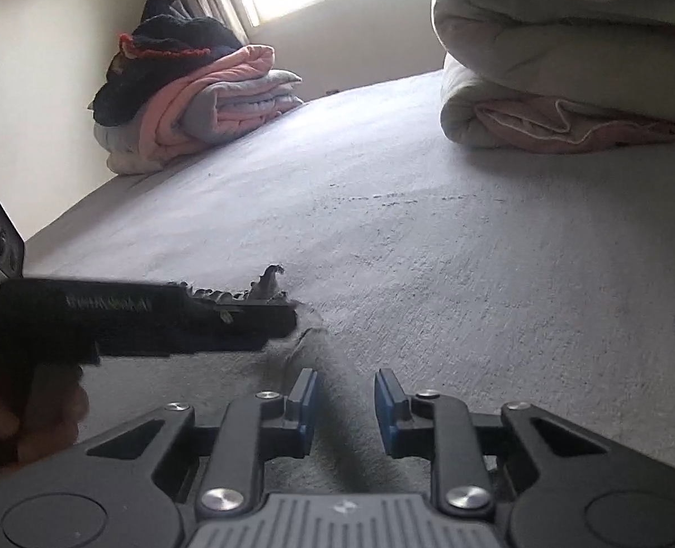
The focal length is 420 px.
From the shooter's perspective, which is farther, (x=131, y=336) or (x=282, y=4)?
(x=282, y=4)

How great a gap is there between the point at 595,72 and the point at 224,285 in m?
0.45

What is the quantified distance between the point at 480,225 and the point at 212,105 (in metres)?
1.04

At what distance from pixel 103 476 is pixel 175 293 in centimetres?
11.1

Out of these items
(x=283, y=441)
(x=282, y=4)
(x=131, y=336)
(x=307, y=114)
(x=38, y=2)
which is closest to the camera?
(x=283, y=441)

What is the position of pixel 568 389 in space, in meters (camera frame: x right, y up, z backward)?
(0.109, -0.055, -0.170)

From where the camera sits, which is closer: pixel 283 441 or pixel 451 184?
pixel 283 441

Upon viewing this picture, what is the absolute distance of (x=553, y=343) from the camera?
0.648 ft

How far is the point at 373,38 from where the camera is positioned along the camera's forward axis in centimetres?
211.8

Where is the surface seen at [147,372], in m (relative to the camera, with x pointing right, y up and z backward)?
(-0.151, -0.078, -0.300)

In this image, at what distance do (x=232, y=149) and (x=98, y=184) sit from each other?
1469mm

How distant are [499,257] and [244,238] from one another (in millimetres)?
300

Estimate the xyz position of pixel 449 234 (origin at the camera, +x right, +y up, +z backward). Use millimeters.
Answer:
(91, 32, -329)

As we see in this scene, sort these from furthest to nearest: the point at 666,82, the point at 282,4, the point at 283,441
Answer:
1. the point at 282,4
2. the point at 666,82
3. the point at 283,441

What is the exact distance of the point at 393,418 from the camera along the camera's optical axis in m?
0.10

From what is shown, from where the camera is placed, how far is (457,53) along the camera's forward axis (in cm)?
41.1

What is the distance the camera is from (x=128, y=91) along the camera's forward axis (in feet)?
3.53

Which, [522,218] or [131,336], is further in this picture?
[522,218]

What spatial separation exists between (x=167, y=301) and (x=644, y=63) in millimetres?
501

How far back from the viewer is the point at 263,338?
194mm

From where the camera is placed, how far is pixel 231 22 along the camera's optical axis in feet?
7.33

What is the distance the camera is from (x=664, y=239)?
0.735ft

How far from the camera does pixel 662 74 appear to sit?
0.32 meters
